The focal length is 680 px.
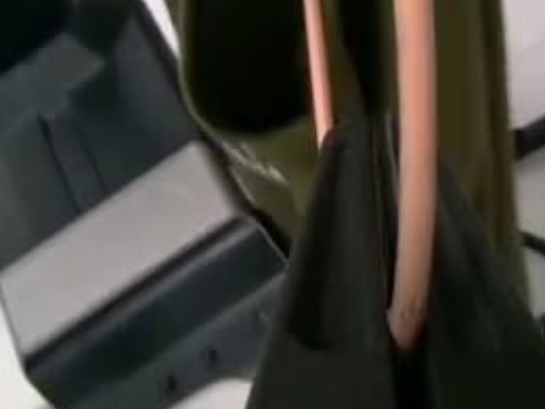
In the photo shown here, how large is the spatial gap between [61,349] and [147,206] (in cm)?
8.6

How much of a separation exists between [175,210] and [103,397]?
10.7 cm

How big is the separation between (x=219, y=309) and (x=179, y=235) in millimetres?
44

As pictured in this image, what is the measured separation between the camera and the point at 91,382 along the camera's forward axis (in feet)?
1.214

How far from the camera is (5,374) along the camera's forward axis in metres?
1.142

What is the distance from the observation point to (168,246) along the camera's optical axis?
13.87 inches

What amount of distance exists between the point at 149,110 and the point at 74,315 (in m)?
0.119

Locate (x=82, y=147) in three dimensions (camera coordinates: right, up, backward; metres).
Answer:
(-0.108, 0.034, -0.395)

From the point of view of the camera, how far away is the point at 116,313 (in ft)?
1.176

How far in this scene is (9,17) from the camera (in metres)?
0.395

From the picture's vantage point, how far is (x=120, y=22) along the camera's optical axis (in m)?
0.416

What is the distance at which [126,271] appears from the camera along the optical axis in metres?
0.356

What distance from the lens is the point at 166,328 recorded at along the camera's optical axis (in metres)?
0.362

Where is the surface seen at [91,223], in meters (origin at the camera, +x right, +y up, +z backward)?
(-0.097, -0.009, -0.374)

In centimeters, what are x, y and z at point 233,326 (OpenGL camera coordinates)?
(-1.9, -6.2, -35.6)

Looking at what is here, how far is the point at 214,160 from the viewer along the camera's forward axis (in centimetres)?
36.2
